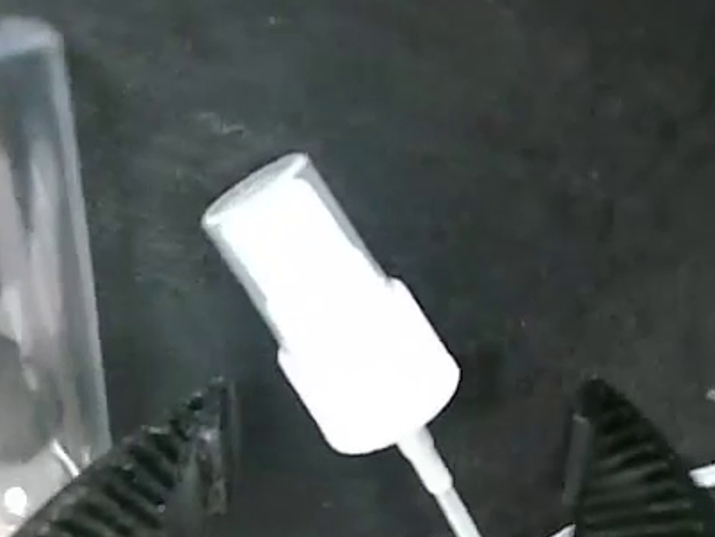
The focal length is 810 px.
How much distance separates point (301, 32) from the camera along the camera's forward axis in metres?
0.12

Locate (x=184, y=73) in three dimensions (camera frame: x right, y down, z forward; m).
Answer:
(-0.025, -0.029, 0.118)

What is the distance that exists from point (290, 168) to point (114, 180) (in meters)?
0.03

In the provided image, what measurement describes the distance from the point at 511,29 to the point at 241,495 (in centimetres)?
9.5

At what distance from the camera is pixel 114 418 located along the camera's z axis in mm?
144

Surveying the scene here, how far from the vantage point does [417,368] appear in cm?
12.6

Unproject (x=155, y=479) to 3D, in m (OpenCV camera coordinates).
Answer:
(-0.027, 0.028, 0.106)

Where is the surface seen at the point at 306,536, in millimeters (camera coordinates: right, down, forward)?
(-10, 52, 155)

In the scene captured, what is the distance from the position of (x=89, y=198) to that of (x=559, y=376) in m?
0.08

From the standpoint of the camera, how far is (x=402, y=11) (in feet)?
0.38

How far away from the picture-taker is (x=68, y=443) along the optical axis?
13.9 centimetres

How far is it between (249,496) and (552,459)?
56mm

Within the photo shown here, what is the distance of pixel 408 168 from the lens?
0.412ft

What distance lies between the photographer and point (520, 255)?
0.13m

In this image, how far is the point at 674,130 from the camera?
124 millimetres

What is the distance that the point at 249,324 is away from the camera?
136 millimetres

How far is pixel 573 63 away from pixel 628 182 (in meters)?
0.02

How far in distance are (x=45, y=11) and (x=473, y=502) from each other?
0.11 metres
